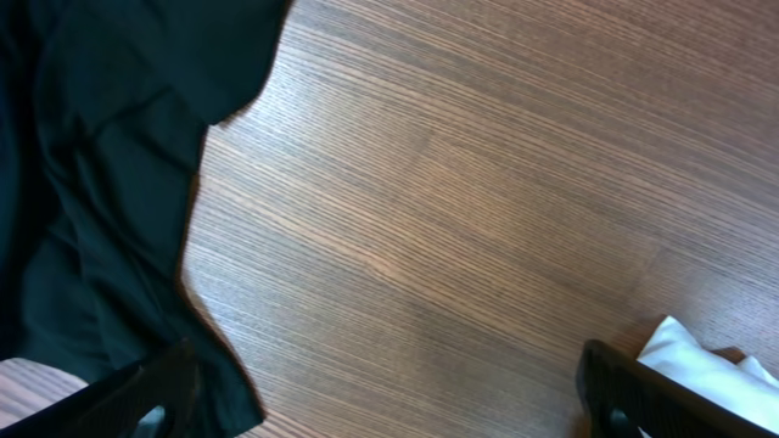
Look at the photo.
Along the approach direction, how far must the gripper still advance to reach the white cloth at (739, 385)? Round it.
Roughly 12 centimetres.
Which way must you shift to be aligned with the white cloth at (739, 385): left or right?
Going by the photo, right.
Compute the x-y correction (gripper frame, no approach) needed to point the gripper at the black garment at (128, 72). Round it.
It's 16 centimetres left and 5 centimetres up.
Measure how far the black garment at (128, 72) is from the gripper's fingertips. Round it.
About 24 centimetres straight-line.
